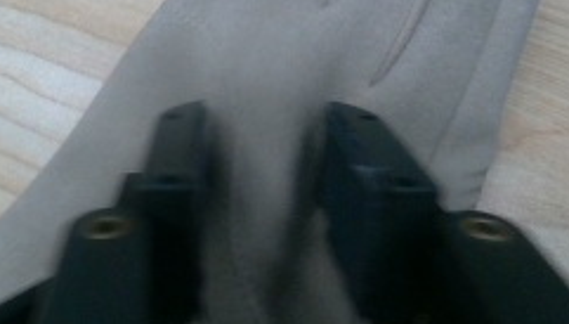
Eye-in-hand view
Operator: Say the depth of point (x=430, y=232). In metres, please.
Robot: Estimated at 0.074 m.
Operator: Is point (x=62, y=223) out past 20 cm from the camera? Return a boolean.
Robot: False
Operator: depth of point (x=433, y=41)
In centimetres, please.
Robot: It's 11.9 cm away.
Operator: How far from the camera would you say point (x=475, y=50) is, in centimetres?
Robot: 12.0 cm from the camera.
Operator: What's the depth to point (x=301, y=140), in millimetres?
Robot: 104 mm, roughly.
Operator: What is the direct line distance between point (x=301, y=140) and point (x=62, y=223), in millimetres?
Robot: Somewhere around 48 mm.
